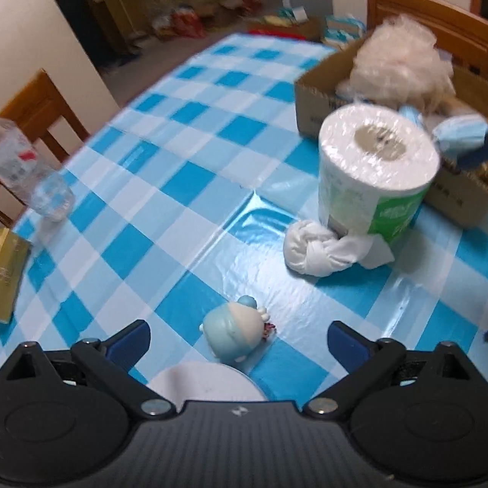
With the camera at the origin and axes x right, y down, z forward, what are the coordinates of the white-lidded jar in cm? (-2.2, 8.0, 16.7)
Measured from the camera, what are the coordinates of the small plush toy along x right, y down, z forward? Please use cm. (-0.6, 6.3, 20.7)
